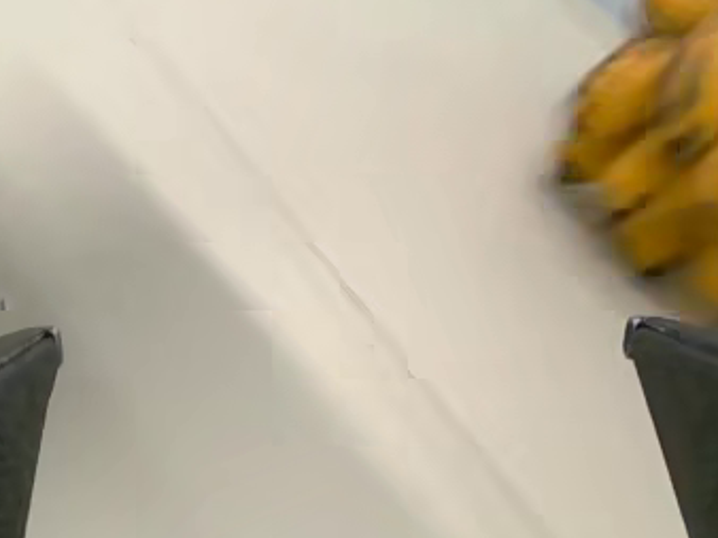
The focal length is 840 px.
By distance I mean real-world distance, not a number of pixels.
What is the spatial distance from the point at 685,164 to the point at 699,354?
33.1 centimetres

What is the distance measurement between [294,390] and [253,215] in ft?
0.288

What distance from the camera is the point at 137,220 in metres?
0.323

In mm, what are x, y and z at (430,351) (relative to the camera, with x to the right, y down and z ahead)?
(28, 33, 337)

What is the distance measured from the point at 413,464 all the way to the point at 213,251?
11.2 centimetres

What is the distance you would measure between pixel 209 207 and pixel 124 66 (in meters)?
0.095

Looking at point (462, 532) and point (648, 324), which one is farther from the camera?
point (462, 532)

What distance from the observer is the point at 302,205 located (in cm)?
36.9

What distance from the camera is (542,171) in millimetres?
467

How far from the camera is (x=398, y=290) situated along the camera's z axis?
0.356 metres

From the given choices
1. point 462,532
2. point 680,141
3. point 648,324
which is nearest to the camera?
point 648,324

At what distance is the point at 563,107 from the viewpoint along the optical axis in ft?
1.720

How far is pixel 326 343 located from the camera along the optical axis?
1.049 feet

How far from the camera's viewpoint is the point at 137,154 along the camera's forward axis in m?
0.350

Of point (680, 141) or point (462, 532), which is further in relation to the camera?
point (680, 141)

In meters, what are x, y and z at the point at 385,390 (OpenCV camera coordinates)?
(0.009, 0.045, 0.315)

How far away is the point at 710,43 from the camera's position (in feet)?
1.258

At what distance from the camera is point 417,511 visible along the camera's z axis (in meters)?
0.284

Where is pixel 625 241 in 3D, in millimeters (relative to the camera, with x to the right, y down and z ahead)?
(133, -14, 437)

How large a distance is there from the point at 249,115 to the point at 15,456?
330mm

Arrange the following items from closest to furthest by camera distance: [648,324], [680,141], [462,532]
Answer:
[648,324] < [462,532] < [680,141]

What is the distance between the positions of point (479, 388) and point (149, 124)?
0.182 metres

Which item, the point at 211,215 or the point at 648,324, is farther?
the point at 211,215
